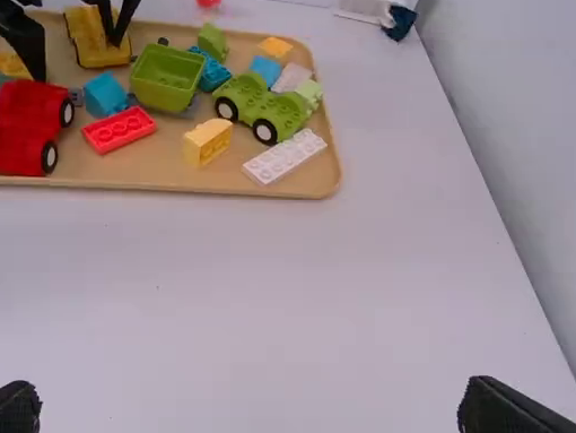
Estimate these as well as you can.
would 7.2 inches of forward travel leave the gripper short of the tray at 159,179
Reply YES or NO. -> YES
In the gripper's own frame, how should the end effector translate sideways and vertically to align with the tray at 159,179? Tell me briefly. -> It's 3.4 inches to the left and 2.2 inches down.
